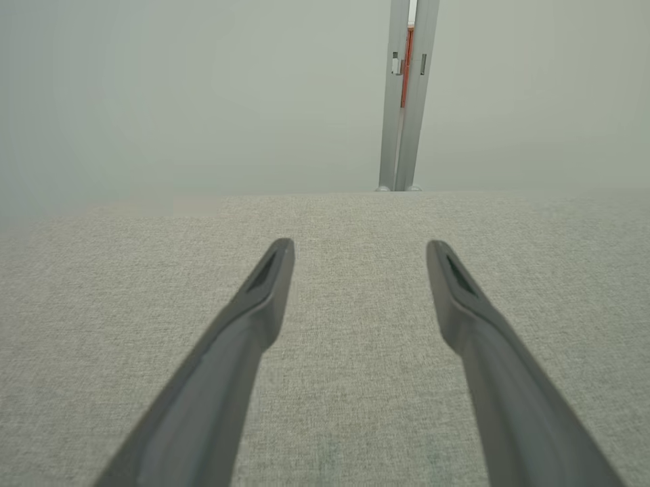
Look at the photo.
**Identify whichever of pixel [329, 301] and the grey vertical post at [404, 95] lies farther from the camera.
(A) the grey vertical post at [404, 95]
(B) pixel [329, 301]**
(A)

